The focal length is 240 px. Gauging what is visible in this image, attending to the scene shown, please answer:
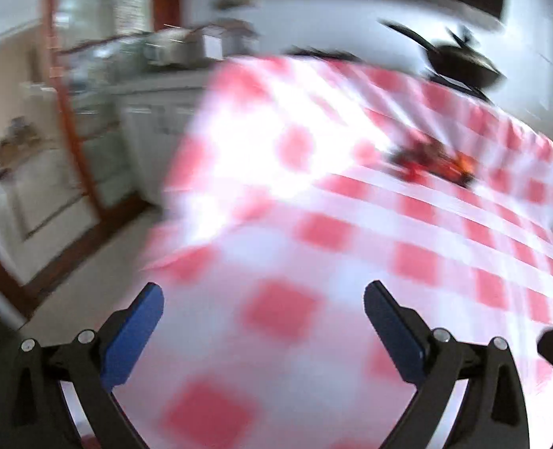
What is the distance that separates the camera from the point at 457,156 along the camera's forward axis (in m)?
0.386

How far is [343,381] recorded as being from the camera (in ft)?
0.499

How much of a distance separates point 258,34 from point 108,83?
84.7 centimetres

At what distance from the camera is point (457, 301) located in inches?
7.78

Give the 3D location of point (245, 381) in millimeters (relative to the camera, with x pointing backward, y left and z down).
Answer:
(-152, 21, 116)

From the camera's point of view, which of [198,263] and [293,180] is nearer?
[198,263]

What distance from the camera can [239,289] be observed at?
0.707 ft

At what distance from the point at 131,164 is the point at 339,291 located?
4.910 ft

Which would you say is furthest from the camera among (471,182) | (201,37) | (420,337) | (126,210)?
(126,210)

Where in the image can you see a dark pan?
(460, 62)

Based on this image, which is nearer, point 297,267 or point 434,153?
point 297,267

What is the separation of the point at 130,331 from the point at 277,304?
14.6cm

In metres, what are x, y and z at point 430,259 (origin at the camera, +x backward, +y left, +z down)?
(-0.243, -0.181, 0.043)

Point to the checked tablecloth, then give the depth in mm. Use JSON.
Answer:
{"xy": [345, 233], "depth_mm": 276}

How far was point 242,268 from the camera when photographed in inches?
9.26

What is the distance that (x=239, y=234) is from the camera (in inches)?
10.65

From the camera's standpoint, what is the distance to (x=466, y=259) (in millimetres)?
241

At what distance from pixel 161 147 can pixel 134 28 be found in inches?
33.00

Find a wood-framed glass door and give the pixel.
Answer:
(79, 146)

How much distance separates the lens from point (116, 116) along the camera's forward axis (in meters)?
1.070
